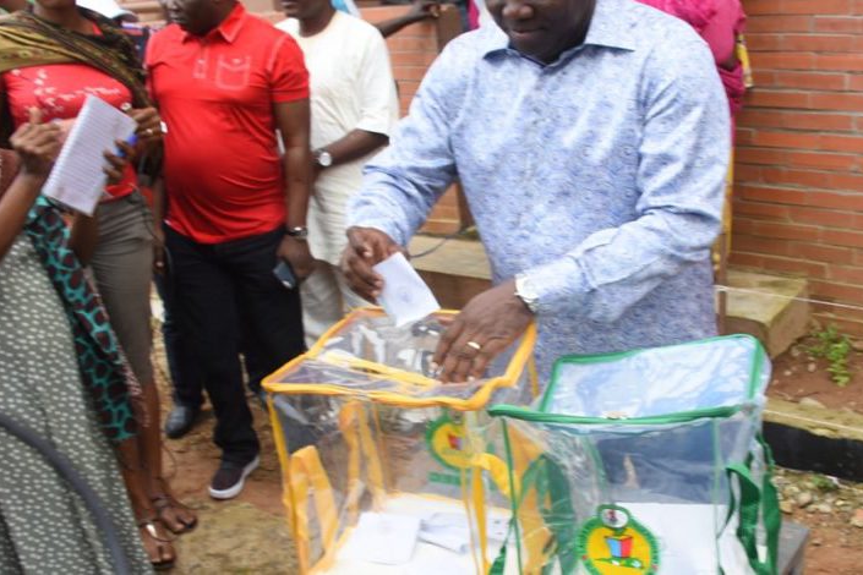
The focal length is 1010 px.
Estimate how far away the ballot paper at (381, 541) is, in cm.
191.1
